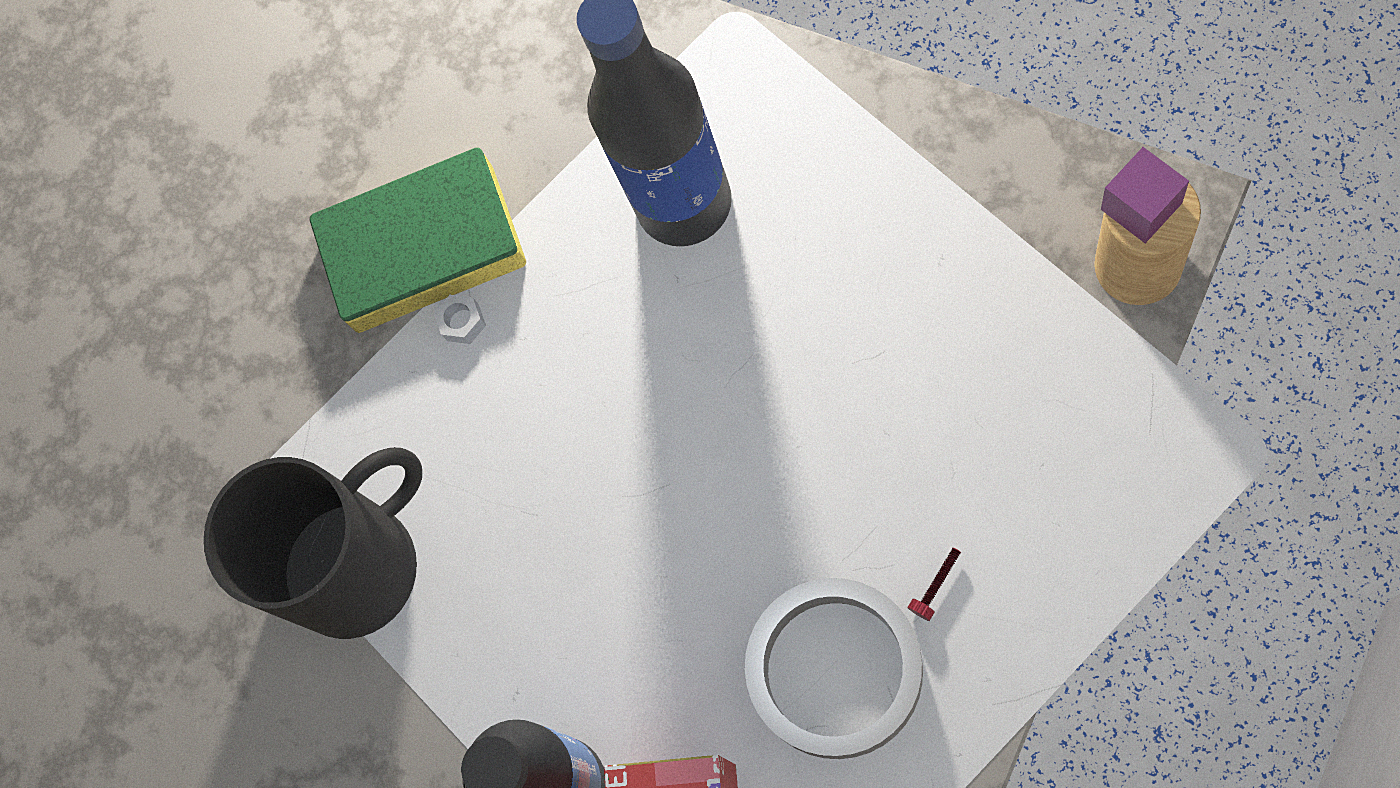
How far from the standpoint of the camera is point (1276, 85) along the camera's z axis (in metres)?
1.954

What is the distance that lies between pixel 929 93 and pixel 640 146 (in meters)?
0.227

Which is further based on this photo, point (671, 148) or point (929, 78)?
point (929, 78)

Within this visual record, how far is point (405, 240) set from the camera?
103.2 centimetres

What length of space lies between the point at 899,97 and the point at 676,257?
168mm

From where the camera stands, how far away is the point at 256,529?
96.3cm

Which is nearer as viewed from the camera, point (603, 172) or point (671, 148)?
point (671, 148)

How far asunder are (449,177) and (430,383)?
0.414 ft

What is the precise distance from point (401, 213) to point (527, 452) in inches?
6.57

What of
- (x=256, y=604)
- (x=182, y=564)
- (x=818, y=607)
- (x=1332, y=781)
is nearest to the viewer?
(x=256, y=604)

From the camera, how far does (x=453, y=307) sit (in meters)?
1.037

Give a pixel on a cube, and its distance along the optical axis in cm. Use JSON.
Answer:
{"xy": [1144, 194], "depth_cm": 88.0}

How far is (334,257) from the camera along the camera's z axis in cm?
103.6

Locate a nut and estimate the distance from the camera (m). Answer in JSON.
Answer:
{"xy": [453, 308], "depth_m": 1.038}

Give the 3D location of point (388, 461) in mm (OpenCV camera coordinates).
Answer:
(-170, 37, 929)

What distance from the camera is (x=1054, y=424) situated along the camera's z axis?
0.969m

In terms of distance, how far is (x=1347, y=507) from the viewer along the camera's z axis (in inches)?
71.27

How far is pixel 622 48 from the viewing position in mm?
826

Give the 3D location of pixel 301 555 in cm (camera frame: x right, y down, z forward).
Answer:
(-23.7, 9.6, 101.1)
